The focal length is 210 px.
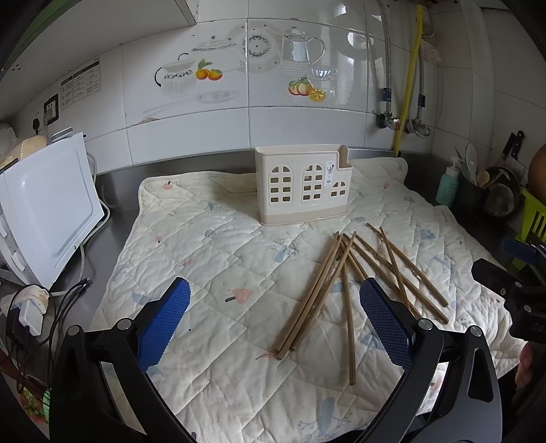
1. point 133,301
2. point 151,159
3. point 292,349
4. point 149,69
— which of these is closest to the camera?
point 292,349

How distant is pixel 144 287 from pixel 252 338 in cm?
18.2

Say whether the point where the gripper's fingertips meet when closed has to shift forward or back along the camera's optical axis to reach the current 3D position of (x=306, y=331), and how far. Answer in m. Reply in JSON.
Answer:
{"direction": "forward", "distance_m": 0.086}

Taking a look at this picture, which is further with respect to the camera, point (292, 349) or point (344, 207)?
point (344, 207)

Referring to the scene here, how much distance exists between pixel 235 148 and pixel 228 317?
16.15 inches

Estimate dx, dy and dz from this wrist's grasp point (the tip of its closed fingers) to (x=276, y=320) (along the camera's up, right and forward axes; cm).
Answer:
(-8.5, 0.1, 10.1)

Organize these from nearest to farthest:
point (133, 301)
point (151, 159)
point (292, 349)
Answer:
1. point (292, 349)
2. point (133, 301)
3. point (151, 159)

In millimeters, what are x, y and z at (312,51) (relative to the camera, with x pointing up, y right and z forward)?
(428, 94, 399)

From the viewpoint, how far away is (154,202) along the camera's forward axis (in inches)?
18.91

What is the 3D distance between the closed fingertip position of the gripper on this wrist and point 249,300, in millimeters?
148

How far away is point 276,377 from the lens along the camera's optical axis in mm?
169

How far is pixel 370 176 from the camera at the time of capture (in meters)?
0.568

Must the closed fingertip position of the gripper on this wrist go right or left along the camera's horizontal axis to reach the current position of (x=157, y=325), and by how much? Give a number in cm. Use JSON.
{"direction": "left", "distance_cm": 4.9}

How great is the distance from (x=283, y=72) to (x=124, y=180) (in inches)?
19.91

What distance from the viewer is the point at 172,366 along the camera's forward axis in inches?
6.60

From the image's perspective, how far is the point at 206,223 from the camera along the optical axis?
0.415 metres

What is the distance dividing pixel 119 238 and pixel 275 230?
365 millimetres

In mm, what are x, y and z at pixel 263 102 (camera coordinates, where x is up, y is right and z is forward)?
(290, -28, 458)

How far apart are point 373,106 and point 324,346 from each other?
0.603 metres

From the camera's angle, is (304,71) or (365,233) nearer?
(365,233)

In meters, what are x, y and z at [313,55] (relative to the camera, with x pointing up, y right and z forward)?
(0.418, 0.096, 0.406)

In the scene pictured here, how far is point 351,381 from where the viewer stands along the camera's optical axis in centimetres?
15.6

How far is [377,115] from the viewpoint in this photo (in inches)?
20.14

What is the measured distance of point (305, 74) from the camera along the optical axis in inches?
17.03

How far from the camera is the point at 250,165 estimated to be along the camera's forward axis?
510 millimetres

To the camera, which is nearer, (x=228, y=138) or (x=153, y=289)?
(x=153, y=289)

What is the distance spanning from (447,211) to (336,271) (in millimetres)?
404
